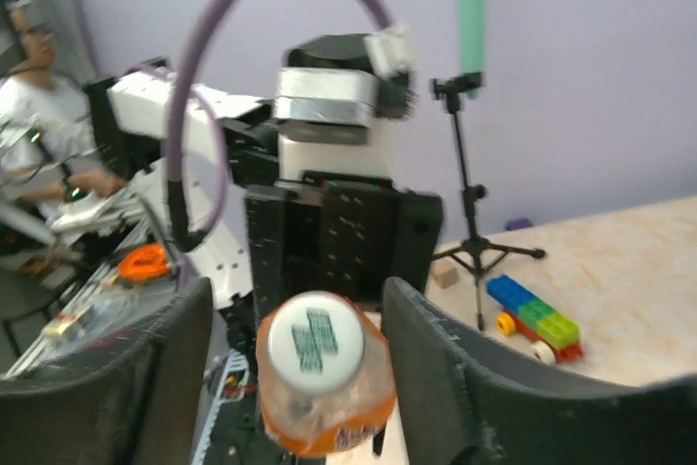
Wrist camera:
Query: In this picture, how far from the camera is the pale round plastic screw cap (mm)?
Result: Around 128 mm
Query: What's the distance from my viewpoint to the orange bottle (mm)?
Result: Around 123 mm
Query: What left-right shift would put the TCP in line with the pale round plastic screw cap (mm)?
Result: 5 mm right
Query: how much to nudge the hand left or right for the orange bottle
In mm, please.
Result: 8 mm right
